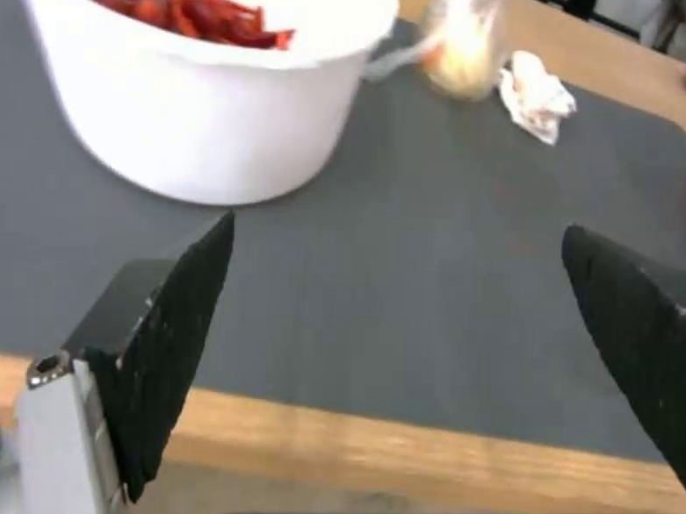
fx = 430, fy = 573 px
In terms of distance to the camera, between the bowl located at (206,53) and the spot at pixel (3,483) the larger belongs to the bowl located at (206,53).
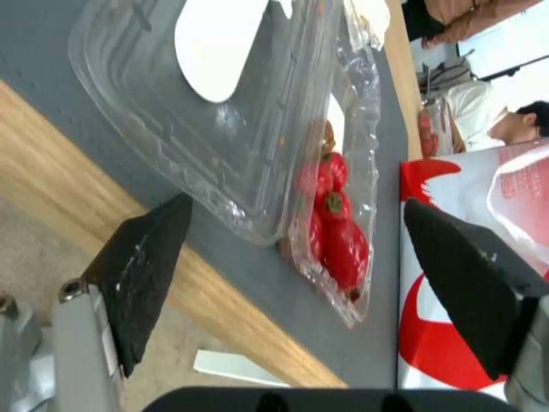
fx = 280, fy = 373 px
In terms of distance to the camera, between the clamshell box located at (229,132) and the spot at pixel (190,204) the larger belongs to the clamshell box located at (229,132).
